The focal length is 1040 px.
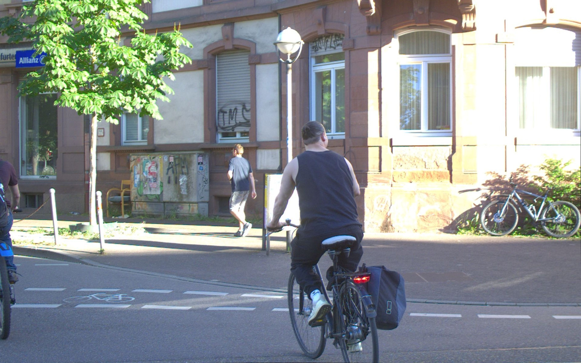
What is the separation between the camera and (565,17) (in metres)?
18.9

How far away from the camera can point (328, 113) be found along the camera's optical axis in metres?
21.3

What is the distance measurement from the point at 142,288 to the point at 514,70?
867 cm

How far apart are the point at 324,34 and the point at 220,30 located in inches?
136

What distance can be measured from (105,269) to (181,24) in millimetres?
9596

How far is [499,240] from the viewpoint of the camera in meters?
18.3

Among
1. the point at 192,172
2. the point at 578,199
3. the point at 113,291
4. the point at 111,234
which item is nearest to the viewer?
the point at 113,291

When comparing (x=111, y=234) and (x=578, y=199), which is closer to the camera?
(x=578, y=199)

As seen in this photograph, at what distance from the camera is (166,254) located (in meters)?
17.2

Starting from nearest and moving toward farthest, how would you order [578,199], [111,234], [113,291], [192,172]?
[113,291] < [578,199] < [111,234] < [192,172]

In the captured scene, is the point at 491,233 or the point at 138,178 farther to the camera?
the point at 138,178

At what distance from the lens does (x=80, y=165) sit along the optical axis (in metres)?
26.5

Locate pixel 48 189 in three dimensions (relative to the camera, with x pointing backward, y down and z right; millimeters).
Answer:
(-26722, 291, -6186)

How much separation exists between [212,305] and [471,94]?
342 inches

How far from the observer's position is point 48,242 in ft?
64.2

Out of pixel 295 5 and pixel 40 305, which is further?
pixel 295 5

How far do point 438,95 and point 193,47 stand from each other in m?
4.66

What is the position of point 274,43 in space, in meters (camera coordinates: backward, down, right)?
(-22.27, -2.87, -0.31)

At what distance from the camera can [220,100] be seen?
23.4 meters

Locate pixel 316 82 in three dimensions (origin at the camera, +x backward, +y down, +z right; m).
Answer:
(-21.13, -1.94, 0.58)

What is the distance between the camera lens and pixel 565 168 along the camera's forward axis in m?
18.4

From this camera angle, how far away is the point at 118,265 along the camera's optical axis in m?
16.2

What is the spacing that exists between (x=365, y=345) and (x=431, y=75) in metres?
13.2
